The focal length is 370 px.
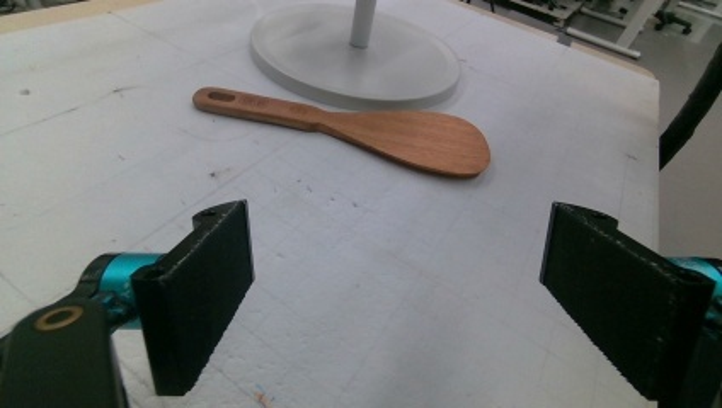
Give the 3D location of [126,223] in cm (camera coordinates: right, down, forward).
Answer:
(-12.3, 1.1, 19.3)

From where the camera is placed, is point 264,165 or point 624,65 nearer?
point 264,165

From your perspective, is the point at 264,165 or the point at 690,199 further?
the point at 690,199

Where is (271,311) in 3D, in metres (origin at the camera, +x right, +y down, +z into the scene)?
(-0.042, 0.051, 0.173)

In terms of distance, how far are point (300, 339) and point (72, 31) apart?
344mm

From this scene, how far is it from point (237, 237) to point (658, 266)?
90mm

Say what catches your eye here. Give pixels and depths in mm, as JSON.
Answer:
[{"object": "wooden spatula", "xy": [358, 128], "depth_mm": 275}]

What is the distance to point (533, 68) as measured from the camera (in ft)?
1.404

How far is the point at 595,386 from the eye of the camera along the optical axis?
173mm

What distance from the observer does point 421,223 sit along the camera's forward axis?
22.8 centimetres

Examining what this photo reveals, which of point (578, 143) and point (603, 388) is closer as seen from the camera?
point (603, 388)

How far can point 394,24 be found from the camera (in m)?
0.415

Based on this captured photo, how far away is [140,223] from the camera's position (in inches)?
7.67

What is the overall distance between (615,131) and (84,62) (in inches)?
18.57

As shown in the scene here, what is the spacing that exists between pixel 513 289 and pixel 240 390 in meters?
0.147

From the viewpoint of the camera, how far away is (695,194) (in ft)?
4.734

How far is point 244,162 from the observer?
0.240m

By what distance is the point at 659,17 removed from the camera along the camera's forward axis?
3.178 m
